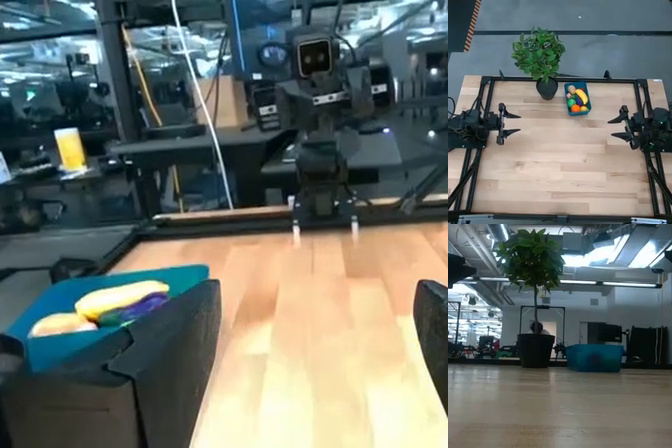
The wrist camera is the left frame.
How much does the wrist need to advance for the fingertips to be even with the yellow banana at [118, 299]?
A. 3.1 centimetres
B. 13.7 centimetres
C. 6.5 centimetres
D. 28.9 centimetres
D
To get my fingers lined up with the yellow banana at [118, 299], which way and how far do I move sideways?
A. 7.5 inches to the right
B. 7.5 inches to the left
B
